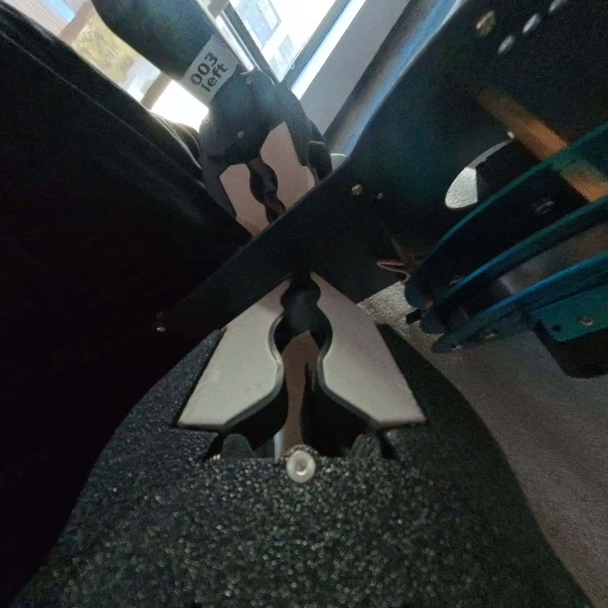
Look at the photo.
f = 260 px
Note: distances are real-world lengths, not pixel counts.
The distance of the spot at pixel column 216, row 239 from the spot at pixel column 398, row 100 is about 30.2 centimeters.
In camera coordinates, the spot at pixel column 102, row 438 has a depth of 23.4 centimeters.
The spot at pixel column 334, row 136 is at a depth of 176.9 centimeters.
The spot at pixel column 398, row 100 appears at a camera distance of 8.4 centimeters.
